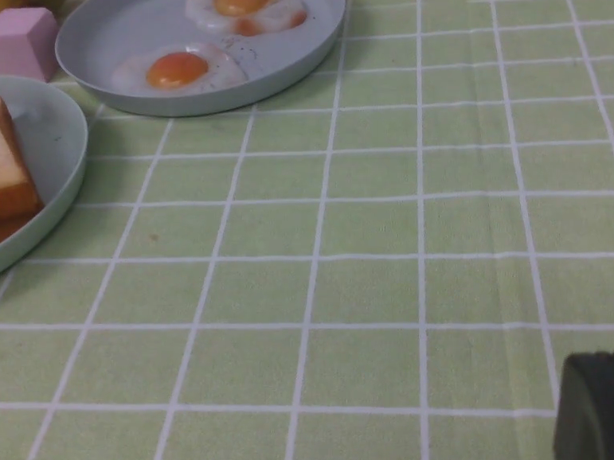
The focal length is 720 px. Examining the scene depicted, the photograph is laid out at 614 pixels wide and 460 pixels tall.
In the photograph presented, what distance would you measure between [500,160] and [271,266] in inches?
5.07

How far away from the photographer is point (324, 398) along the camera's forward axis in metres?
0.28

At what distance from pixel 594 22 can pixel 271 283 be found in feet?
0.90

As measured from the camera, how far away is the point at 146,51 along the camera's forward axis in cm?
48.2

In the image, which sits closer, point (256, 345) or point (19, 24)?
point (256, 345)

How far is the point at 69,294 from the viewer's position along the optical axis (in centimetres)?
33.3

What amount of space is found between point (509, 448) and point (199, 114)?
0.26 meters

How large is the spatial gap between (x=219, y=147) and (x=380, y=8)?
0.559 feet

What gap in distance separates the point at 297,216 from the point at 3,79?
0.22 metres

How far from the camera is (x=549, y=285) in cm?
30.0

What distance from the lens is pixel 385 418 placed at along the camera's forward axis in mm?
265

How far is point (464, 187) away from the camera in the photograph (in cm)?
35.1

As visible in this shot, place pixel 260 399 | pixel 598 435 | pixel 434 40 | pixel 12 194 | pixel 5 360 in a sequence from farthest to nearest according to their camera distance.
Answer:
1. pixel 434 40
2. pixel 12 194
3. pixel 5 360
4. pixel 260 399
5. pixel 598 435

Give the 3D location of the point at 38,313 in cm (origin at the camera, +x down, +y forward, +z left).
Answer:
(3.7, 32.7, 12.0)

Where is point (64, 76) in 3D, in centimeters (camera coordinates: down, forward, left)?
(-10.1, 47.9, 15.9)

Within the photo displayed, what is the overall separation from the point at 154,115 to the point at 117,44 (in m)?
0.10

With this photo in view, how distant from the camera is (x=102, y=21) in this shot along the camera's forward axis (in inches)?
20.05

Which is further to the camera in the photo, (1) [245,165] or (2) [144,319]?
(1) [245,165]

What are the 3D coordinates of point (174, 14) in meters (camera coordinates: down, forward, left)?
(-0.153, 0.517, 0.094)

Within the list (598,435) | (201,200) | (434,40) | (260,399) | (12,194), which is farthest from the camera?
(434,40)

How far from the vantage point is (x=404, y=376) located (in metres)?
0.28

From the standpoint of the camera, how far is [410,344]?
288mm
